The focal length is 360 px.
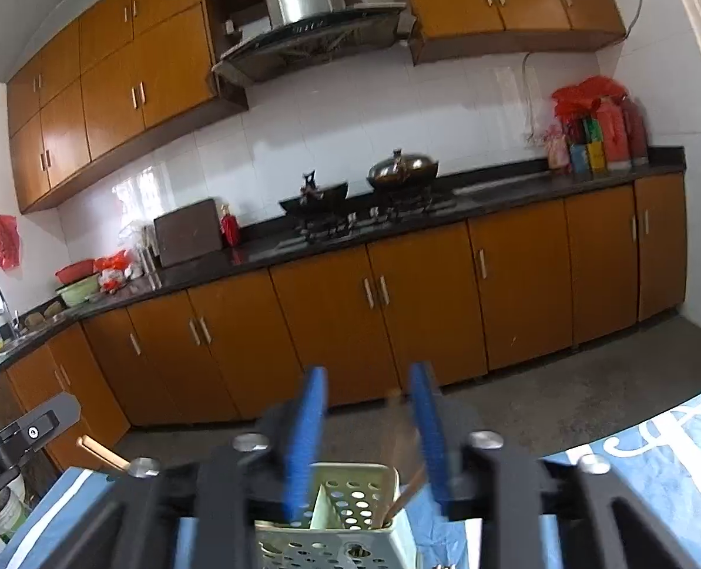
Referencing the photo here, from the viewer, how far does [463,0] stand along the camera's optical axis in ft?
3.775

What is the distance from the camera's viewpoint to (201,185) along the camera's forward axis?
1.842 metres

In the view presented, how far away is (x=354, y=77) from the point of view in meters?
1.627

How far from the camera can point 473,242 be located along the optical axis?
127.1 cm

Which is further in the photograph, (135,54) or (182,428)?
(182,428)

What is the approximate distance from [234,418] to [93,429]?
78.4cm

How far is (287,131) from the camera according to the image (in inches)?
68.17

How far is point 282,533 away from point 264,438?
0.639ft

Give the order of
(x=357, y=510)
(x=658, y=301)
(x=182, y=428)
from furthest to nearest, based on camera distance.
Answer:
(x=182, y=428) → (x=658, y=301) → (x=357, y=510)

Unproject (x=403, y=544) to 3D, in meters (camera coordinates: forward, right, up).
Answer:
(0.216, 0.036, -0.193)

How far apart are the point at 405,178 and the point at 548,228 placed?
1.965 ft

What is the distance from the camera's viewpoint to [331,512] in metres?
0.257

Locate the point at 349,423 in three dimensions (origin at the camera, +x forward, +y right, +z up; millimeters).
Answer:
(1471, -7, -590)

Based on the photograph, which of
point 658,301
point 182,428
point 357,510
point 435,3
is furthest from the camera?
point 182,428

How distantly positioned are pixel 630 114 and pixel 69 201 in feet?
11.163

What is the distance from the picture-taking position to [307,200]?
140.4 centimetres

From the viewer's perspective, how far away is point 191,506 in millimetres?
65

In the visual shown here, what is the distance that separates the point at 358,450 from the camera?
129.2cm

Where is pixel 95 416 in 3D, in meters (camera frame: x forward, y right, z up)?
(1.430, -1.315, -0.673)

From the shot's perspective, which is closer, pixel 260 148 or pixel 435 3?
pixel 435 3

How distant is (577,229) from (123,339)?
208.0 centimetres

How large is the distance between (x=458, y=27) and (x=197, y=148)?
1.456 m

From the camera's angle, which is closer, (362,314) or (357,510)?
(357,510)
